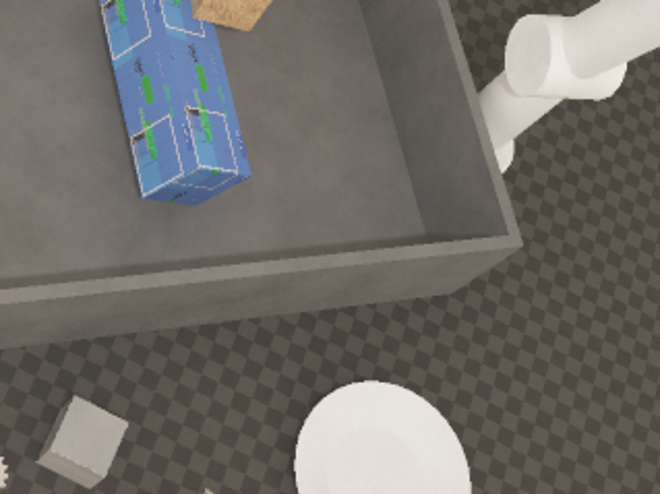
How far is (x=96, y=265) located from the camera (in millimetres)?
1098

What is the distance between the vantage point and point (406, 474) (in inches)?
45.12

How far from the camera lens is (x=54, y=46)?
1154 millimetres

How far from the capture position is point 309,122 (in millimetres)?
1233

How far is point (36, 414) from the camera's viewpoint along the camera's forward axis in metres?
1.036

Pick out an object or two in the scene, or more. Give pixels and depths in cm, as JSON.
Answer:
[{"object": "plate", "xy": [381, 476], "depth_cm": 113.6}, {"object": "cube", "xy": [83, 443], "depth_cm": 99.6}]

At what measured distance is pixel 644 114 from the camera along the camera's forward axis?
4.607 feet
